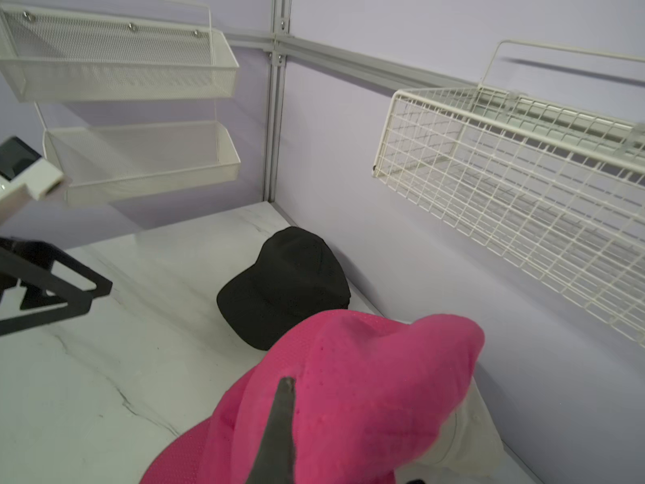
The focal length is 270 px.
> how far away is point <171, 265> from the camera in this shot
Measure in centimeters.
Roughly 56.2 centimeters.
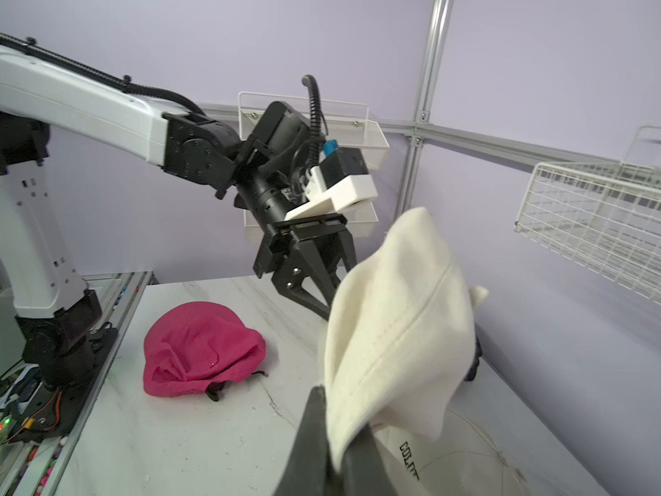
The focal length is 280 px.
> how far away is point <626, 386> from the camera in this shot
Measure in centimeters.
Roughly 39.5 centimeters.
